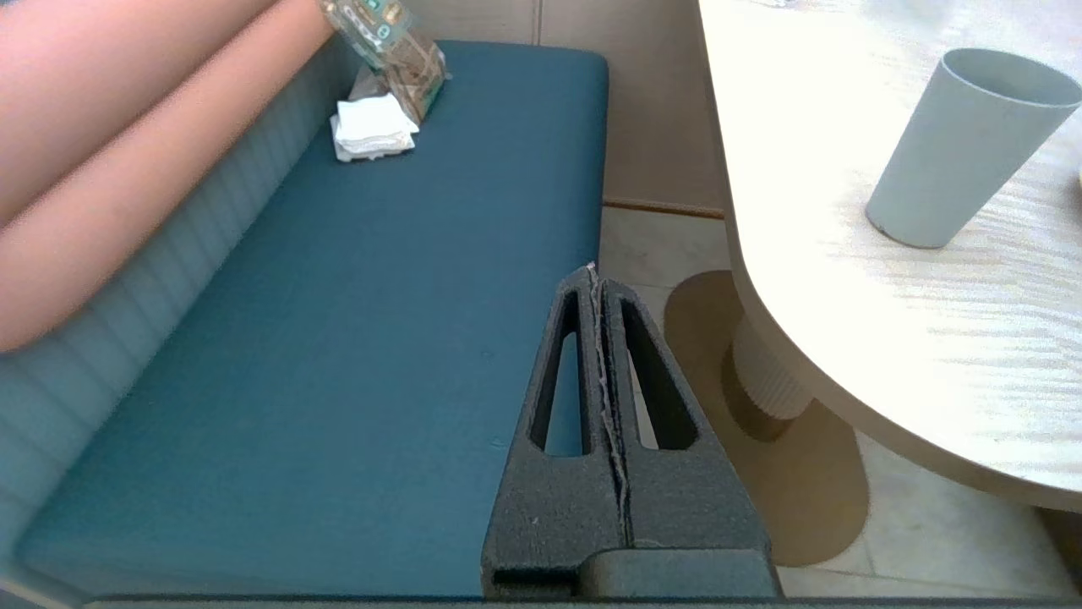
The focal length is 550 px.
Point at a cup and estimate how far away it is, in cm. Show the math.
Pixel: (963, 156)
Edge pixels: (919, 99), (1005, 182)
Size in pixels = √((1005 − 919)² + (182 − 99)²) = 120 px
Real size ≈ 7.3 cm
Depth = focal length × real size / size in pixels = 550 × 7.3 / 120 = 33.5 cm
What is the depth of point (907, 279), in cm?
36.8
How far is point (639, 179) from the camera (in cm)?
165.5
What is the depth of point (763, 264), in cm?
36.9
